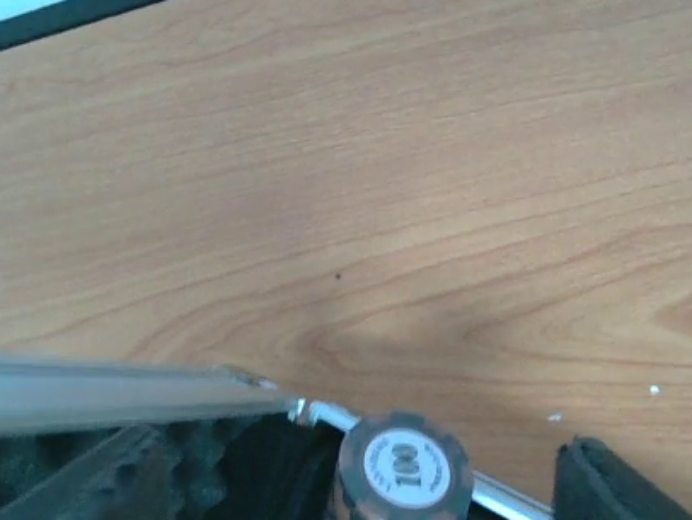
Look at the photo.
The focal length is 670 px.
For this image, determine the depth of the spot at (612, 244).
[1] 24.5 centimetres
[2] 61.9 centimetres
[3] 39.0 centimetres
[1] 24.5 centimetres
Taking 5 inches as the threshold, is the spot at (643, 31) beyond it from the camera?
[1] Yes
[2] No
[1] Yes
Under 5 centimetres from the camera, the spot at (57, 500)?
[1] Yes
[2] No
[2] No
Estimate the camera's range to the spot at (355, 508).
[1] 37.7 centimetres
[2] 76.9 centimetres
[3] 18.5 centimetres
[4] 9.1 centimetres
[3] 18.5 centimetres
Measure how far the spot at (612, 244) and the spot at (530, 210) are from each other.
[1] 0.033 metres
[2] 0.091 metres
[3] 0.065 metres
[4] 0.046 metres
[1] 0.033 metres
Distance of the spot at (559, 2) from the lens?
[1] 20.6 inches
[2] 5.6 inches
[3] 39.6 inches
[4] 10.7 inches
[4] 10.7 inches
